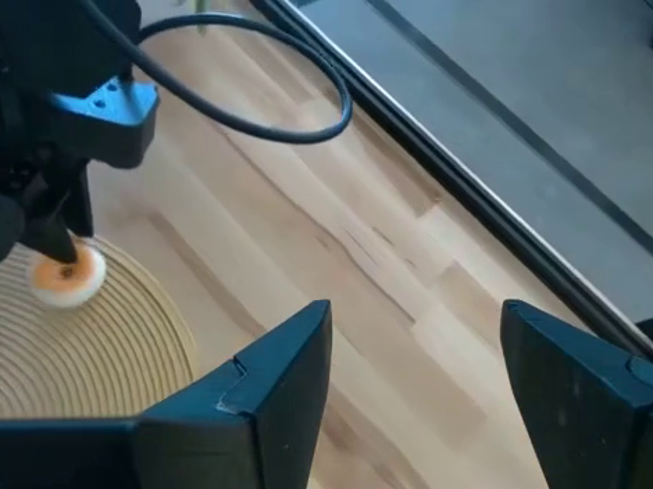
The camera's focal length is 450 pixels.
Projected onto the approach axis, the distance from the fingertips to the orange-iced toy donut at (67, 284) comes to 20.1 cm.
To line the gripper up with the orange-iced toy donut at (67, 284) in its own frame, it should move 24.3 cm to the left and 8.4 cm down.
